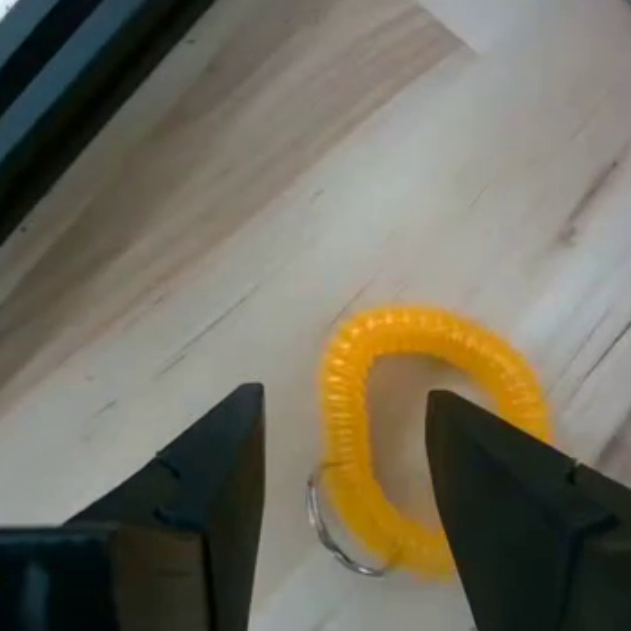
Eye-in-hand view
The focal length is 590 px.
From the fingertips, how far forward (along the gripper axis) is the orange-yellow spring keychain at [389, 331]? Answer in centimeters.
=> 1 centimeter
